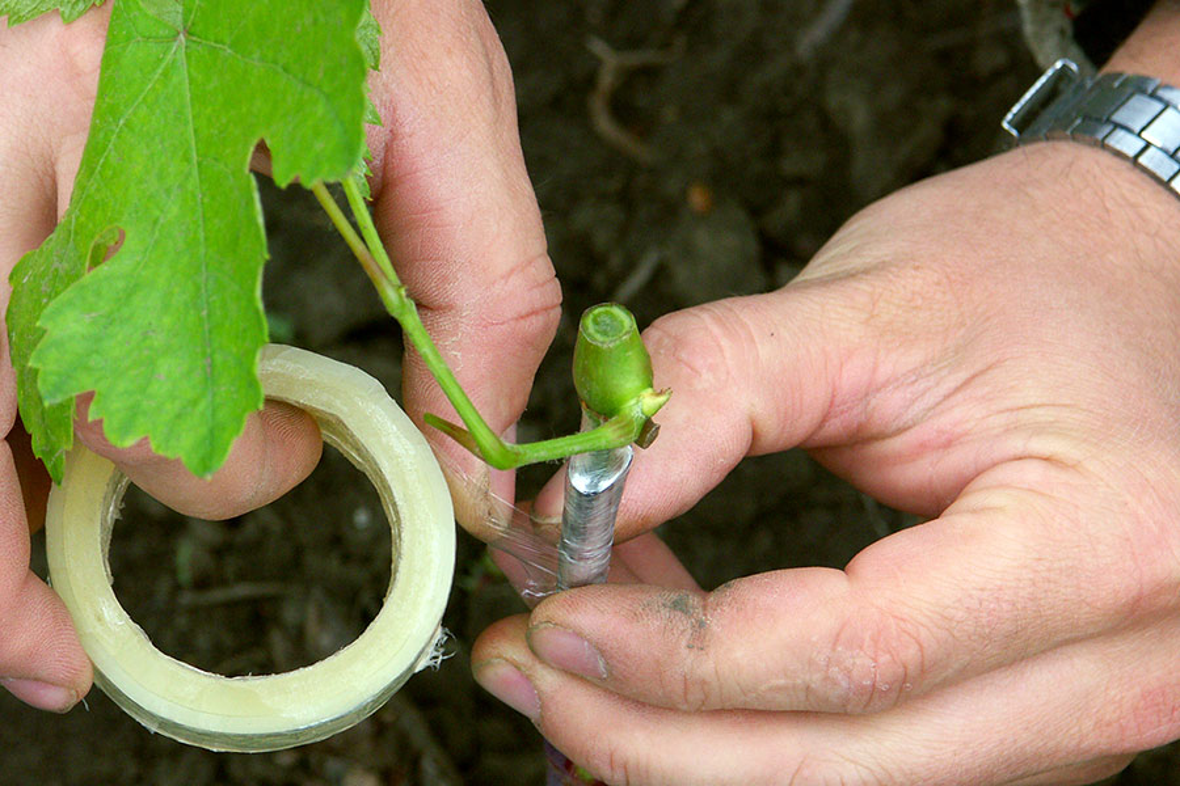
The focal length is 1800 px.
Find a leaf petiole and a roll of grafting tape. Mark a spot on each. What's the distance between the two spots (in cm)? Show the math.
Leaf petiole: at (442, 372), depth ≈ 25.1 cm
Roll of grafting tape: at (302, 688), depth ≈ 29.5 cm
Difference in the image plane ≈ 5.8 cm
Depth difference = 29.5 - 25.1 = 4.4 cm
Distance = √(difference in the image plane² + depth difference²) = √(5.8² + 4.4²) = 7.3 cm
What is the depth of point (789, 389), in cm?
33.6
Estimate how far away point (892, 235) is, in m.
0.36
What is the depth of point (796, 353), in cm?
33.5
